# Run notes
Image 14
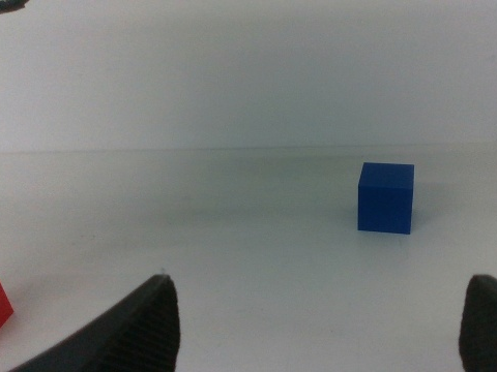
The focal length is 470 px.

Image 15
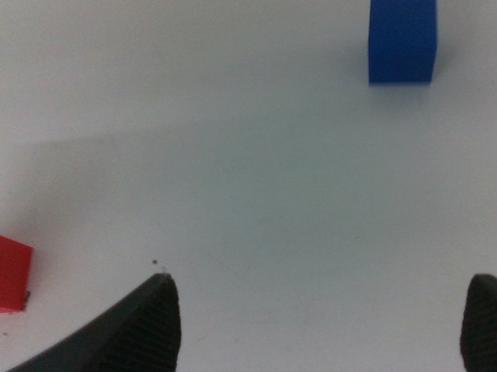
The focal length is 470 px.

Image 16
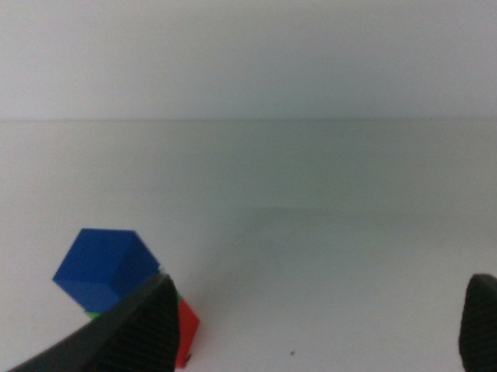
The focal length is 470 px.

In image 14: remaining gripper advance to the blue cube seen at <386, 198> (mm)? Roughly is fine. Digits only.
301
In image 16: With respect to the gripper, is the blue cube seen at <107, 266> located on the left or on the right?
left
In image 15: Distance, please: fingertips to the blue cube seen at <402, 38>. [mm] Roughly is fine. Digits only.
275
